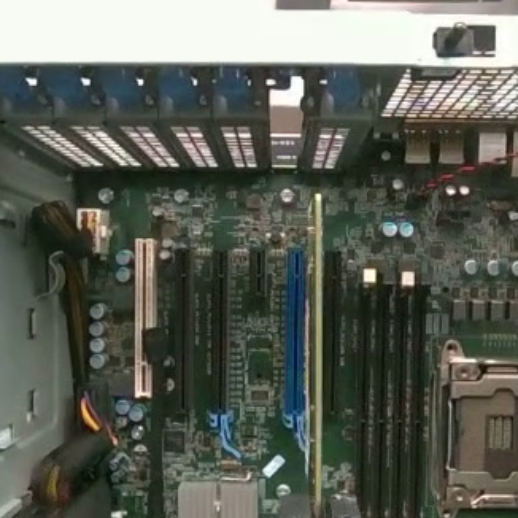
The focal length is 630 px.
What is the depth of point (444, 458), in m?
0.35
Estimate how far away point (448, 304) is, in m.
0.35
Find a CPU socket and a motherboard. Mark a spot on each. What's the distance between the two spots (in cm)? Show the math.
CPU socket: at (501, 409), depth ≈ 34.8 cm
Motherboard: at (420, 342), depth ≈ 34.7 cm
Offset across the image ≈ 5.9 cm
Depth offset = 34.8 − 34.7 = 0.1 cm
Straight-line distance = √(offset across the image² + depth offset²) = √(5.9² + 0.1²) = 5.9 cm
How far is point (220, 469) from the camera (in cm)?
35.2
